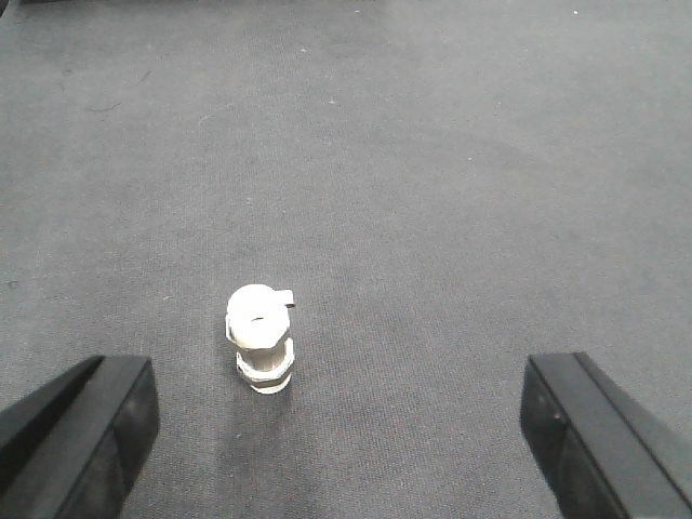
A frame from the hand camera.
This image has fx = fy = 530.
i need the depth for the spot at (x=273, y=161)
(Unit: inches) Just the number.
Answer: 22.3
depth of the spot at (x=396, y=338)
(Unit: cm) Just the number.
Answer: 42.8
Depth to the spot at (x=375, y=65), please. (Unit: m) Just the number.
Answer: 0.690
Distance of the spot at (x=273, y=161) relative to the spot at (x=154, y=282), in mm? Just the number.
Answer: 183
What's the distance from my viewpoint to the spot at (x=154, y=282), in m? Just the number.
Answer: 0.462
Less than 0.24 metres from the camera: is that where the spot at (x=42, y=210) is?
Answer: no
